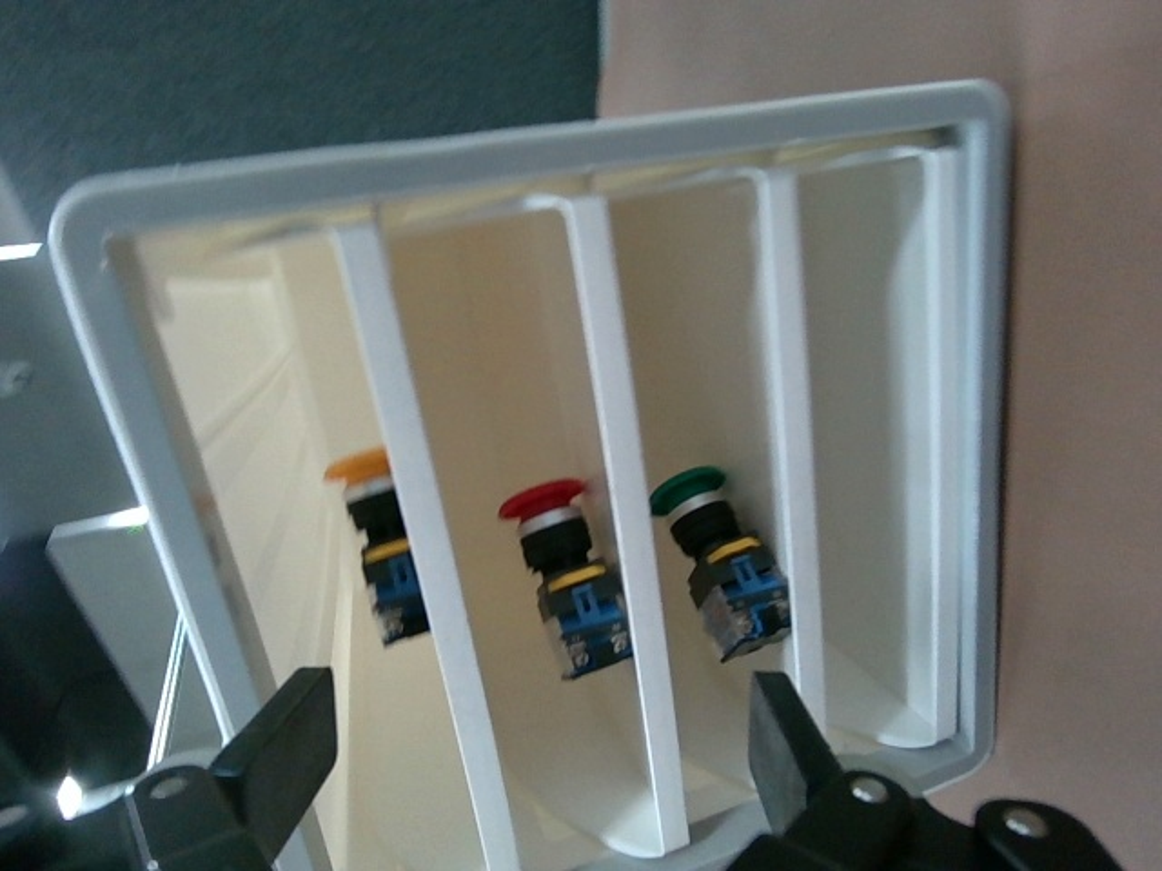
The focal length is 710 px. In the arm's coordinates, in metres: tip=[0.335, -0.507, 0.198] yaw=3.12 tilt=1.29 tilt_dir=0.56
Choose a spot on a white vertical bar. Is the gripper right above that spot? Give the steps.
White vertical bar: at (360, 249)
Going straight down, the gripper lands: right of the picture
Offset right in the picture ≈ -0.105 m
Offset up in the picture ≈ 0.076 m
Picture right, in the arm's axes = (cos(yaw), sin(yaw)) = (cos(3.12), sin(3.12)) = (-1.000, 0.022)
Picture up, in the arm's axes = (-sin(yaw), cos(yaw)) = (-0.022, -1.000)
Move = offset right × picture right + offset up × picture up = -0.105 × (-1.000, 0.022) + 0.076 × (-0.022, -1.000) = (0.103, -0.078) m
Target = tip + move = (0.335, -0.507) + (0.103, -0.078) = (0.438, -0.585) m
Distance to move = √(0.103² + (-0.078)²) = 0.129 m
Lined up (within 0.02 m)? 0.129 ≥ 0.02, so no
